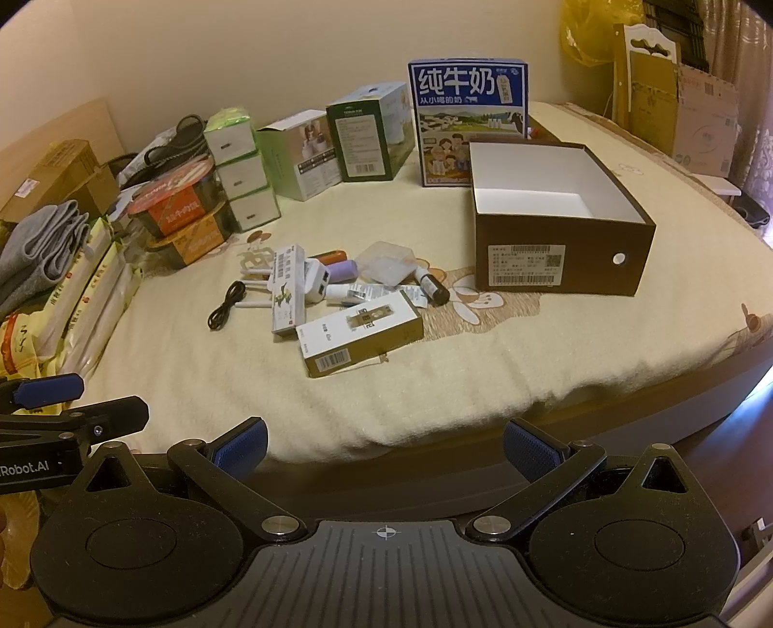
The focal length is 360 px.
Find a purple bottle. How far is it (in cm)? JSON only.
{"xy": [344, 271], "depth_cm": 53.1}
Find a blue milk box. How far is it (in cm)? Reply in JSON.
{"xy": [466, 123], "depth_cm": 61.4}
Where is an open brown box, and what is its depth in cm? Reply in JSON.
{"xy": [561, 227], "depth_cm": 38.8}
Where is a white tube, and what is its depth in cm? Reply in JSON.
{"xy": [360, 292], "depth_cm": 49.7}
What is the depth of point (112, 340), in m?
0.559
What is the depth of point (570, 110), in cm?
115.9
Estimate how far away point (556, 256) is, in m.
0.417
